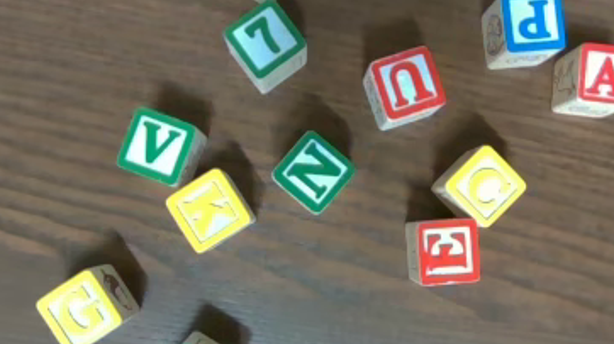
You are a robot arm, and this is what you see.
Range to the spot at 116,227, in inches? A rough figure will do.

11 in, roughly.

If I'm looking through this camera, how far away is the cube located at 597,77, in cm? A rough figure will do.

About 27 cm from the camera.

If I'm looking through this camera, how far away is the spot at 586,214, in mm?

290 mm.

